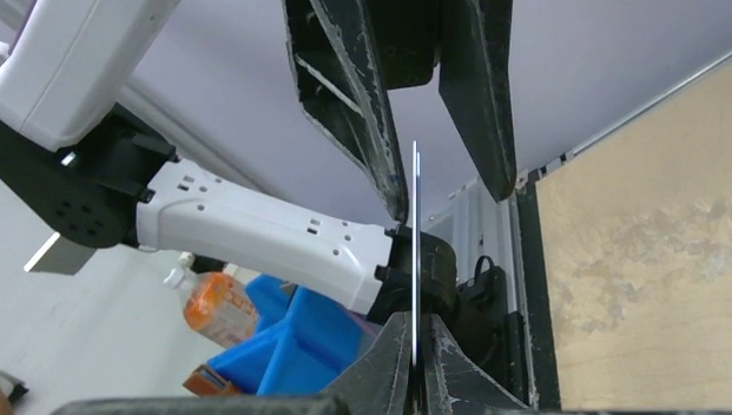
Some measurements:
What's the camera-distance offset of the point at x=31, y=238 beyond the point at x=199, y=21?
Answer:
73.3 inches.
From this vantage point, how far off is the point at x=582, y=165?
Answer:
22.4 inches.
Estimate the depth separation of the point at x=72, y=310 relative to the point at x=430, y=219.
Answer:
65.5 inches.
What's the spatial distance between the point at x=436, y=302 and the point at x=199, y=21?
Answer:
17.6 inches.
Measure how far the point at x=582, y=165 and the point at x=31, y=238 are from each other.
Answer:
103.3 inches.
what is distance between the point at x=556, y=367 and the point at x=430, y=219
Answer:
14.5 inches.
